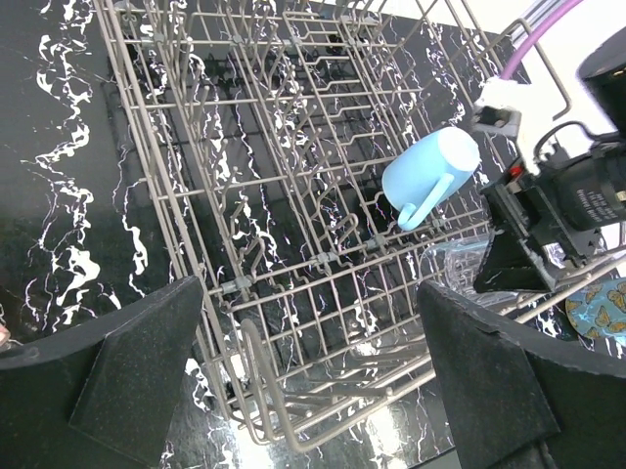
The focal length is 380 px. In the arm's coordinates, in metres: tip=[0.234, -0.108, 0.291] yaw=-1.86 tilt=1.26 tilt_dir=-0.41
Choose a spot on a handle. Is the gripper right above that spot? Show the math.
Handle: at (412, 215)
Spot straight below the gripper: (208, 348)
Error right in the picture ≈ 0.225 m
Error up in the picture ≈ 0.167 m
Picture right, in the arm's axes = (cos(yaw), sin(yaw)) = (cos(-1.86), sin(-1.86)) = (-0.285, -0.958)
Picture up, in the arm's axes = (-sin(yaw), cos(yaw)) = (0.958, -0.285)
Move = error right × picture right + error up × picture up = 0.225 × (-0.285, -0.958) + 0.167 × (0.958, -0.285) = (0.096, -0.263) m
Target = tip + move = (0.234, -0.108) + (0.096, -0.263) = (0.330, -0.371) m
Length of the move = √(0.096² + (-0.263)²) = 0.280 m
Lined up (within 0.02 m)? 0.280 ≥ 0.02, so no
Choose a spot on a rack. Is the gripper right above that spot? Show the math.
Rack: at (309, 341)
Spot straight below the gripper: (208, 348)
Error right in the picture ≈ 0.114 m
Error up in the picture ≈ 0.013 m
Picture right, in the arm's axes = (cos(yaw), sin(yaw)) = (cos(-1.86), sin(-1.86)) = (-0.285, -0.958)
Picture up, in the arm's axes = (-sin(yaw), cos(yaw)) = (0.958, -0.285)
Move = error right × picture right + error up × picture up = 0.114 × (-0.285, -0.958) + 0.013 × (0.958, -0.285) = (-0.020, -0.113) m
Target = tip + move = (0.234, -0.108) + (-0.020, -0.113) = (0.214, -0.221) m
Length of the move = √((-0.020)² + (-0.113)²) = 0.115 m
Lined up (within 0.02 m)? 0.115 ≥ 0.02, so no
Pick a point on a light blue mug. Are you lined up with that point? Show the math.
Light blue mug: at (433, 168)
Spot straight below the gripper: (208, 348)
Error right in the picture ≈ 0.214 m
Error up in the picture ≈ 0.198 m
Picture right, in the arm's axes = (cos(yaw), sin(yaw)) = (cos(-1.86), sin(-1.86)) = (-0.285, -0.958)
Picture up, in the arm's axes = (-sin(yaw), cos(yaw)) = (0.958, -0.285)
Move = error right × picture right + error up × picture up = 0.214 × (-0.285, -0.958) + 0.198 × (0.958, -0.285) = (0.129, -0.261) m
Target = tip + move = (0.234, -0.108) + (0.129, -0.261) = (0.363, -0.369) m
Length of the move = √(0.129² + (-0.261)²) = 0.291 m
Lined up (within 0.02 m)? 0.291 ≥ 0.02, so no
